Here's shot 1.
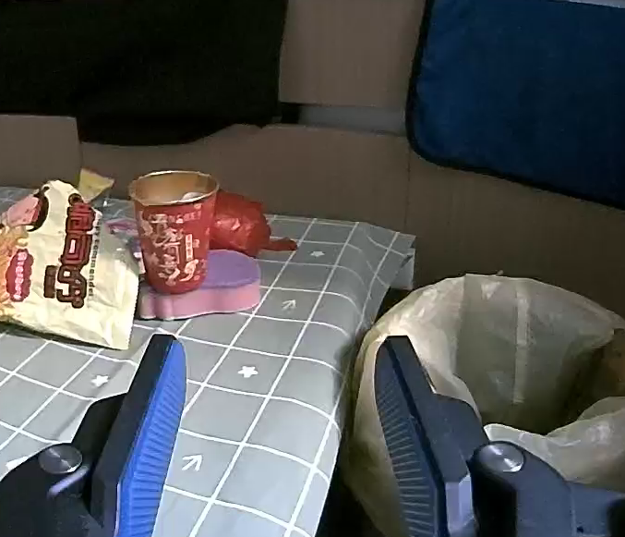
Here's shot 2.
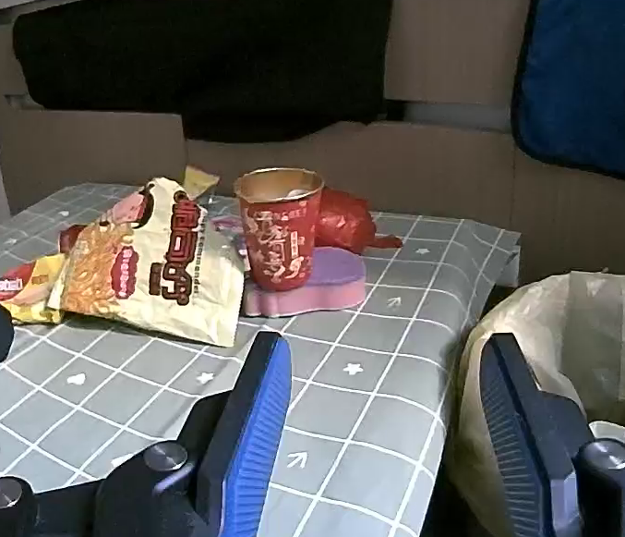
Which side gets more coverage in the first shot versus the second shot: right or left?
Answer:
right
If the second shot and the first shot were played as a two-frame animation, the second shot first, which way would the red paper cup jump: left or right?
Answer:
left
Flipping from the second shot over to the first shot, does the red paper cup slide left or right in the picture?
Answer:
left
